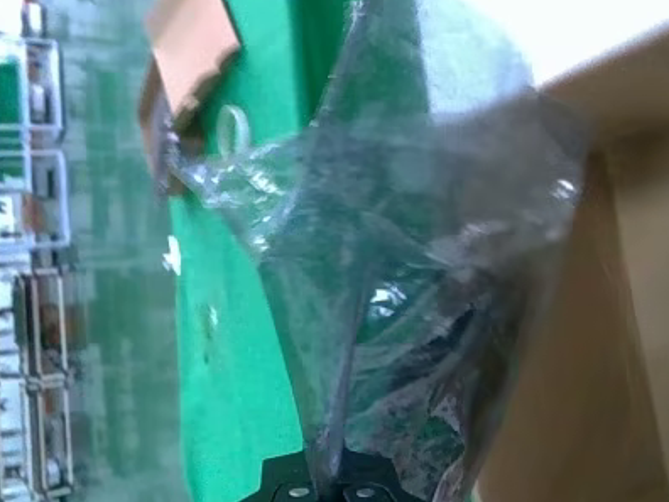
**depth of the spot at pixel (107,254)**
524.5 cm

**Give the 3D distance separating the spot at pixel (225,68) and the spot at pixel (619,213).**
73.5 cm

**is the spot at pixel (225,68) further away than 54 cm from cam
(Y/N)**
Y

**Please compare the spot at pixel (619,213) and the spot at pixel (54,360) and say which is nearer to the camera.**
the spot at pixel (619,213)

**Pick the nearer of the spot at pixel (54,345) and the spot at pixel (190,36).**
the spot at pixel (190,36)

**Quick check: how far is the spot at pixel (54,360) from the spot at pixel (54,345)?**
14.4 cm

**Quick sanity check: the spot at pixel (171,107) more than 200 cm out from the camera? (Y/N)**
N

